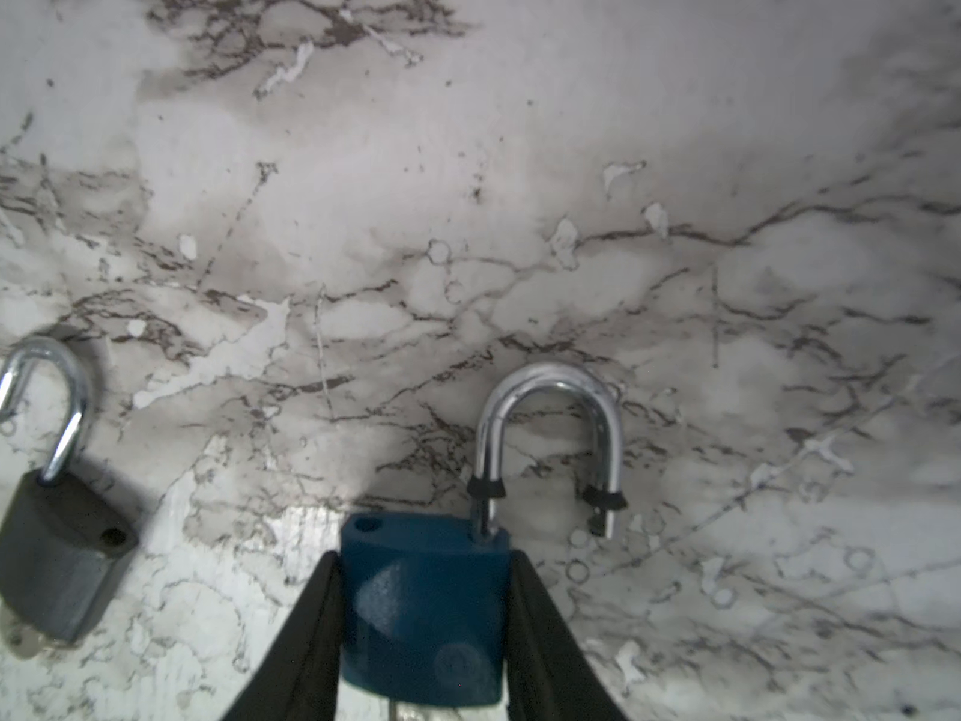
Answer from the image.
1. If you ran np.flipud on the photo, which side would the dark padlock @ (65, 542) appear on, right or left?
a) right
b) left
b)
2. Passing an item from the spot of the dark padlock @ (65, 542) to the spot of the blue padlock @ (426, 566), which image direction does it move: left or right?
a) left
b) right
b)
